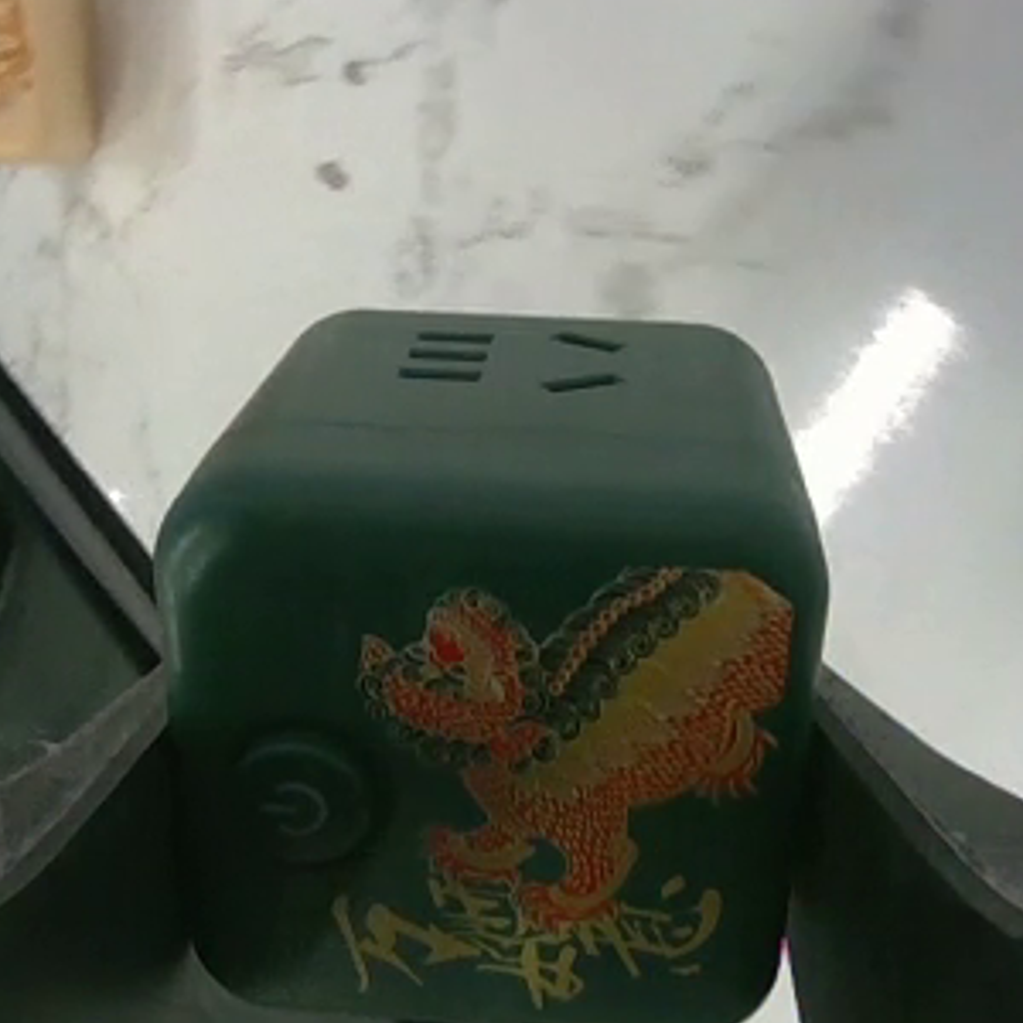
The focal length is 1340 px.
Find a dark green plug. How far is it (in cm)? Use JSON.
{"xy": [492, 581], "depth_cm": 10.8}
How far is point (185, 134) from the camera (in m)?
0.363
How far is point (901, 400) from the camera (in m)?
0.246
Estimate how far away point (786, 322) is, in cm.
25.8
